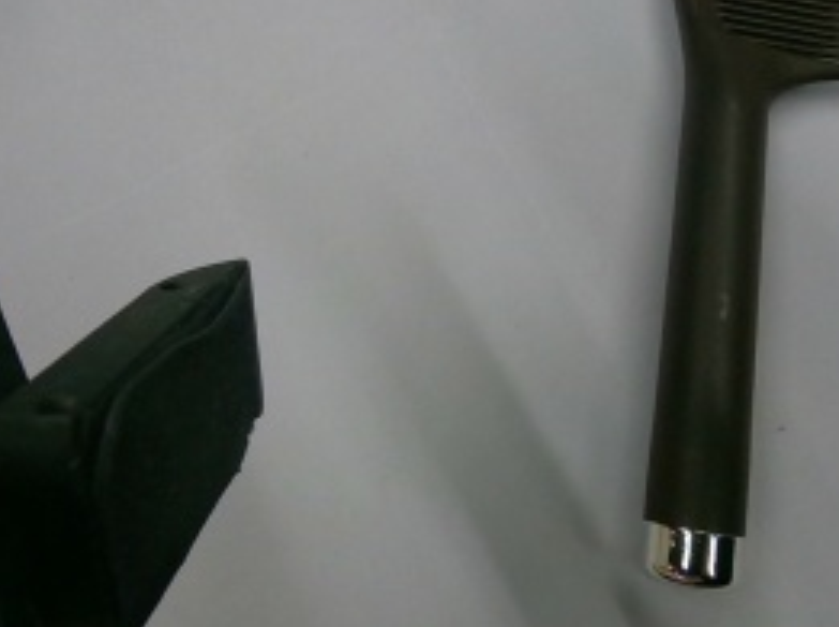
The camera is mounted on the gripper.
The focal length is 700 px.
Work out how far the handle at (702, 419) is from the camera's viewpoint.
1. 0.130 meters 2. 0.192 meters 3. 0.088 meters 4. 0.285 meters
1.
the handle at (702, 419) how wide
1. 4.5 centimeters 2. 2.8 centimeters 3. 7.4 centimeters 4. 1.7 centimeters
4.
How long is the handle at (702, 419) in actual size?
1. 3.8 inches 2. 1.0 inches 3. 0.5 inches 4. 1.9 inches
1.
